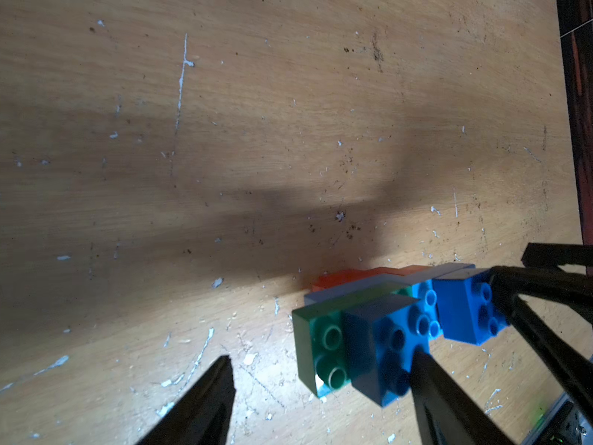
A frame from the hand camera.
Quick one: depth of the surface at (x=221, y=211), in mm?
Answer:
164 mm.
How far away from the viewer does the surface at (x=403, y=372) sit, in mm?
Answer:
88 mm.
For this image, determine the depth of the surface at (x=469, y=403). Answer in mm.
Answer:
65 mm.
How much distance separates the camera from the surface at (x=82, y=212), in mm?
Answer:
136 mm.
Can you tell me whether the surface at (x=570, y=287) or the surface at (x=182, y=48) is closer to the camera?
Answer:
The surface at (x=570, y=287).
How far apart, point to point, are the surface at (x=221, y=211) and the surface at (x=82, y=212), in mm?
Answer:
67 mm.
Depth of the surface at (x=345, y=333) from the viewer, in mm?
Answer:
98 mm.
